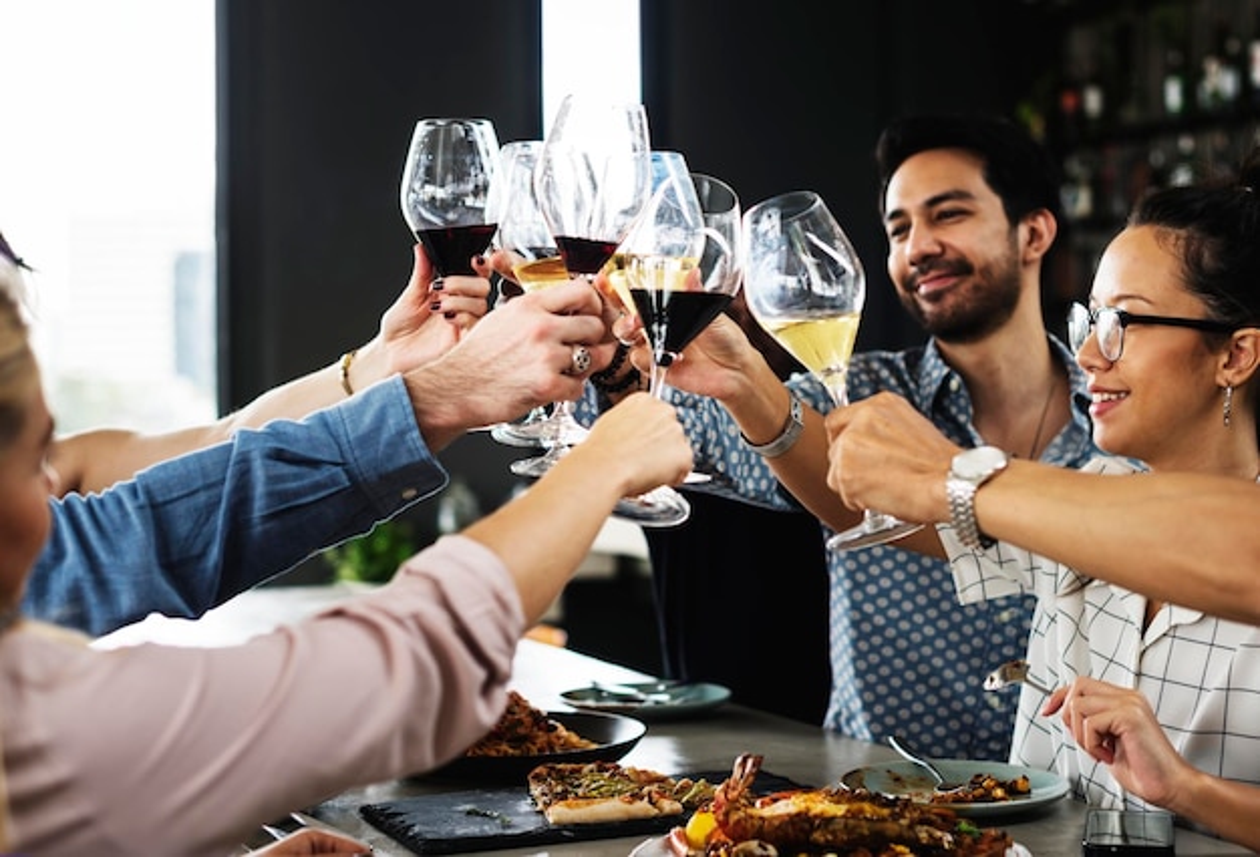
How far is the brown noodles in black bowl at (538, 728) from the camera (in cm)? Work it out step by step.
Edge pixels: (471, 746), (594, 745)
Actual span ≈ 15.7 cm
Span in the image = √((594 − 471)² + (746 − 745)²) = 123 px
Focal length ≈ 1660 px
Depth = focal length × actual span ÷ span in the image = 1660 × 15.7 ÷ 123 = 211.9 cm
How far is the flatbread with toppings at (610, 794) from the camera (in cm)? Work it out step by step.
Edge pixels: (529, 795), (715, 788)
Actual span ≈ 20.8 cm
Span in the image = √((715 − 529)² + (795 − 788)²) = 186 px
Depth = focal length × actual span ÷ span in the image = 1660 × 20.8 ÷ 186 = 185.6 cm
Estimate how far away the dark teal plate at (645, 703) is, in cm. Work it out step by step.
Edge pixels: (564, 702), (731, 697)
Actual span ≈ 25.9 cm
Span in the image = √((731 − 564)² + (702 − 697)²) = 167 px
Depth = focal length × actual span ÷ span in the image = 1660 × 25.9 ÷ 167 = 257.4 cm
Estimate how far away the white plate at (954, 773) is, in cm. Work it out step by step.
Edge pixels: (840, 783), (1068, 791)
Actual span ≈ 26.8 cm
Span in the image = √((1068 − 840)² + (791 − 783)²) = 228 px
Depth = focal length × actual span ÷ span in the image = 1660 × 26.8 ÷ 228 = 195.1 cm
